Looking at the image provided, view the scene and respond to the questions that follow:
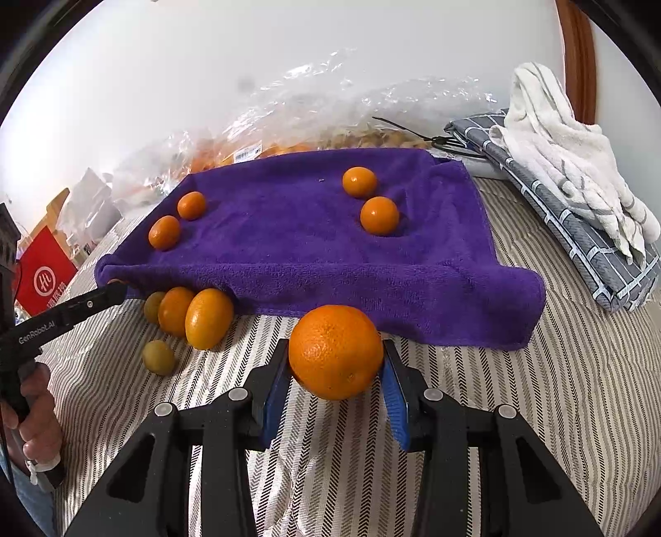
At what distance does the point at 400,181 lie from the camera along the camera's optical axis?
0.245m

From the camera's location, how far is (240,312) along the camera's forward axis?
6.64 inches

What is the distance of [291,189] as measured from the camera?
28.2cm

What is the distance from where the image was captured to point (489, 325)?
0.398 ft

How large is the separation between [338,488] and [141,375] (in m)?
0.157

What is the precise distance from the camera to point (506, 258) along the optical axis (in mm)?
172

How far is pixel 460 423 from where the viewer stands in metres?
0.061

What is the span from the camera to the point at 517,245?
18.1cm

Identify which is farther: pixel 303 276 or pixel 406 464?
pixel 303 276

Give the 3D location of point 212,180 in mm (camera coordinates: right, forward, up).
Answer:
(-172, 309, 142)

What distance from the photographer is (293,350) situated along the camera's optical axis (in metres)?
0.101

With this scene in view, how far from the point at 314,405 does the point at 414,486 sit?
0.067 meters

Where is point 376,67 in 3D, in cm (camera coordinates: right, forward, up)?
(6.0, 26.7, 30.8)

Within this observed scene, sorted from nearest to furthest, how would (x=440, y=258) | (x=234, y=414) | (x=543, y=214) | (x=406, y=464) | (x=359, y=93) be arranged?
(x=234, y=414)
(x=406, y=464)
(x=440, y=258)
(x=543, y=214)
(x=359, y=93)

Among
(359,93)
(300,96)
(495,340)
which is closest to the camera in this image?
(495,340)

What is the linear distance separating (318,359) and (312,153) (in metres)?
0.263

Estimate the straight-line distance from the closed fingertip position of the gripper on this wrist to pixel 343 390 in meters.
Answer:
0.034

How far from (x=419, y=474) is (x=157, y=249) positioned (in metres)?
0.306

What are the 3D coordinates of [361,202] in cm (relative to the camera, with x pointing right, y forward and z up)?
(2.5, 23.7, 7.6)

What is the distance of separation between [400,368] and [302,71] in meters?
0.420

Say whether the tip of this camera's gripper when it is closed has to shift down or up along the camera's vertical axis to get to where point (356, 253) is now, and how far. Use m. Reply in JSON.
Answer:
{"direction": "up", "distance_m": 0.057}

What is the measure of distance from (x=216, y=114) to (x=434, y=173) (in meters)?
0.441

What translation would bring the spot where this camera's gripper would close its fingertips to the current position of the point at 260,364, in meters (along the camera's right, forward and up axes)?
(-0.046, 0.012, -0.013)

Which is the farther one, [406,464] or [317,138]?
[317,138]

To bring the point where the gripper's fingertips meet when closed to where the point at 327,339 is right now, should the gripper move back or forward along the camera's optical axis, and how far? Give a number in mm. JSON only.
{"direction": "back", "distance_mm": 33}

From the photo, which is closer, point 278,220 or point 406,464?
point 406,464

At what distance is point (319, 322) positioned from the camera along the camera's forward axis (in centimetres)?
10.2
